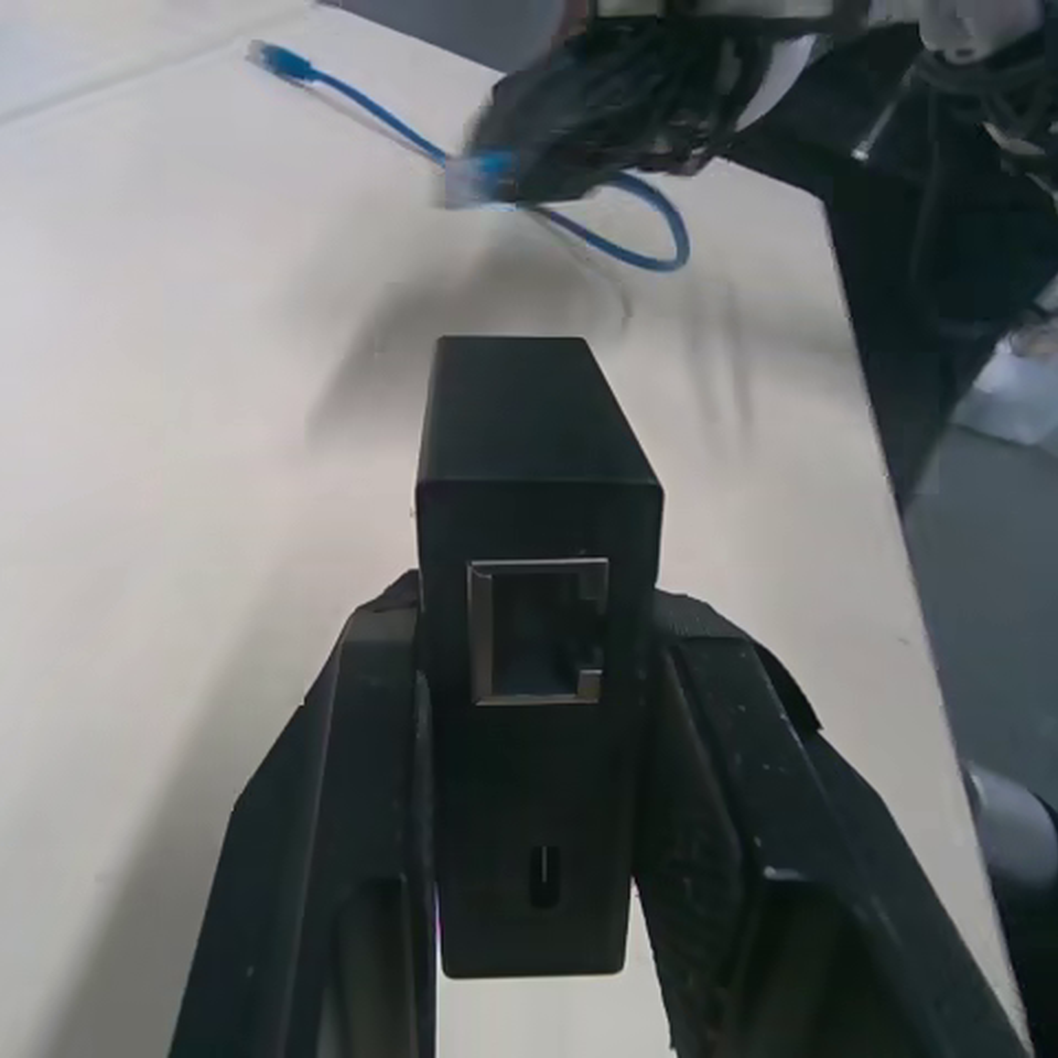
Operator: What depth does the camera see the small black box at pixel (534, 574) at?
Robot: Estimated at 7.2cm.
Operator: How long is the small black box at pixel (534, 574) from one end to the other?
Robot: Best guess, 7.2cm.
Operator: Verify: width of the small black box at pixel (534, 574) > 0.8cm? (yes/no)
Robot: yes
